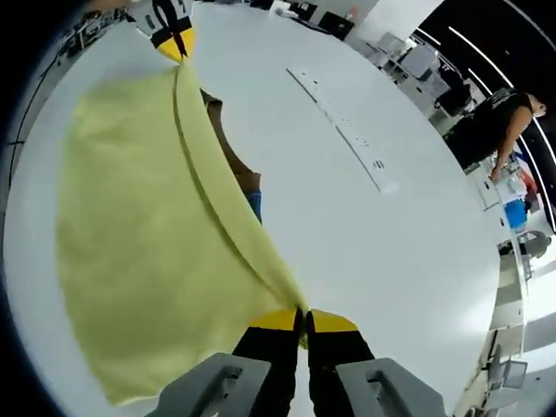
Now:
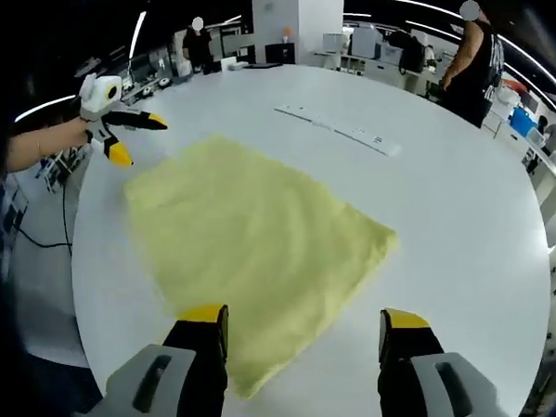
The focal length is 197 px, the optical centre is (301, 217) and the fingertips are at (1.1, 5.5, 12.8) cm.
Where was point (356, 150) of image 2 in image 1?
[348, 165]
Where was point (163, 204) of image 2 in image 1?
[95, 136]
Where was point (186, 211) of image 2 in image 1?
[112, 156]
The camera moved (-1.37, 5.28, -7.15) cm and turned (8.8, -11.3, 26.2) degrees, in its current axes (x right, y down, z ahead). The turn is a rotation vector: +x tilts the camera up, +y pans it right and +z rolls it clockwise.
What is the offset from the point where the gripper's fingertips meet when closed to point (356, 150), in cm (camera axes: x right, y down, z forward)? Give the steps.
In image 1: (348, 165)
Lens distortion: too large to triangulate
Depth by eye ≈ 30.4 cm
Right of the camera ≈ 9.1 cm
Down from the camera ≈ -11.1 cm
Offset = (right, down, depth) − fingertips = (9.1, -11.1, 30.4) − (1.1, 5.5, 12.8) = (8.0, -16.6, 17.6) cm
If I closed now, would that point be between the fingertips? no
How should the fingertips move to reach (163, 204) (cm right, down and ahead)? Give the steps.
In image 1: (95, 136)
Lens distortion: too large to triangulate
Depth by eye ≈ 23.3 cm
Right of the camera ≈ -19.9 cm
Down from the camera ≈ -1.9 cm
Offset = (right, down, depth) − fingertips = (-19.9, -1.9, 23.3) − (1.1, 5.5, 12.8) = (-21.0, -7.4, 10.5) cm
If I closed now, would that point be between the fingertips? no
